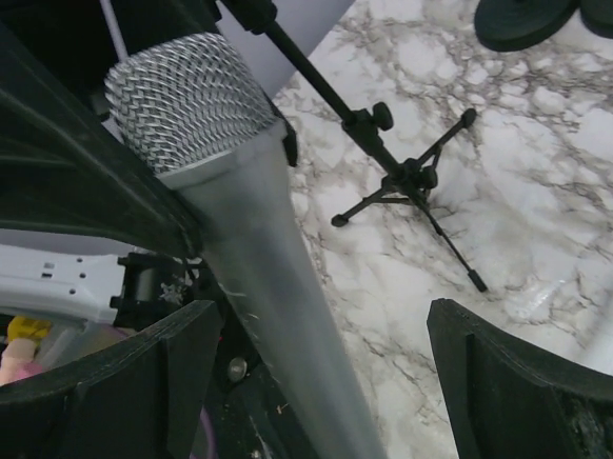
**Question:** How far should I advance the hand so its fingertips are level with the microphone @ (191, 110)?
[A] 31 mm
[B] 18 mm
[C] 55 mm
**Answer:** B

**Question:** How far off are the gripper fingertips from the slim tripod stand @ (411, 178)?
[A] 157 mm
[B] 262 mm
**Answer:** B

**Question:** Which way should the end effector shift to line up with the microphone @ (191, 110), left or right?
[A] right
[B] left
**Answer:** B

